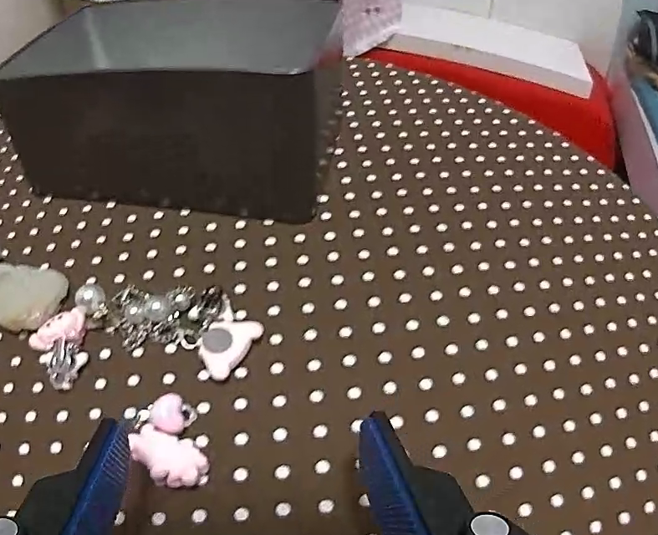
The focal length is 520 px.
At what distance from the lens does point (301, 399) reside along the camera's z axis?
6.25 inches

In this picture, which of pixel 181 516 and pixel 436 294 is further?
pixel 436 294

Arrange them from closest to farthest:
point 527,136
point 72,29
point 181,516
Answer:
1. point 181,516
2. point 72,29
3. point 527,136

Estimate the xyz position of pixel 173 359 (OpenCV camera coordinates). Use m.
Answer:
(-0.052, 0.031, 0.166)

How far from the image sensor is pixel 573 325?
184mm

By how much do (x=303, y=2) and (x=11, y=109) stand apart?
0.478ft

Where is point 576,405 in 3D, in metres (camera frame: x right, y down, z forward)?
(0.087, 0.045, 0.160)

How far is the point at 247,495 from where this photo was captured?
0.136 m

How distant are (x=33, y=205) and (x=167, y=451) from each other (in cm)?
15.6

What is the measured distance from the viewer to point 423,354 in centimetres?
17.3

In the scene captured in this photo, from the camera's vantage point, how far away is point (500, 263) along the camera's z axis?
204mm

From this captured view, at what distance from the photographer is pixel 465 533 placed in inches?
2.98

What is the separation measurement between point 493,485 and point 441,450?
0.065 ft

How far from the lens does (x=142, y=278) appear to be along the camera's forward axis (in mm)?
191

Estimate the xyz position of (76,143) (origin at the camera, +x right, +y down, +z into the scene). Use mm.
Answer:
(-106, -55, 198)

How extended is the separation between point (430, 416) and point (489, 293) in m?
0.059

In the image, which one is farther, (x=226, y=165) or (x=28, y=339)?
(x=226, y=165)

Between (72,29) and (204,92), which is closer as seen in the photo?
(204,92)

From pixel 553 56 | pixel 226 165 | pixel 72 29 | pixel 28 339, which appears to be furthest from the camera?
pixel 553 56

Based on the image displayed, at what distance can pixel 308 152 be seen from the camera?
19.0cm

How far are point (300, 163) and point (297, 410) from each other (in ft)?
0.300

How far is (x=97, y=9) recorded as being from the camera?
239mm

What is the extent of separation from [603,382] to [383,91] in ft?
0.679
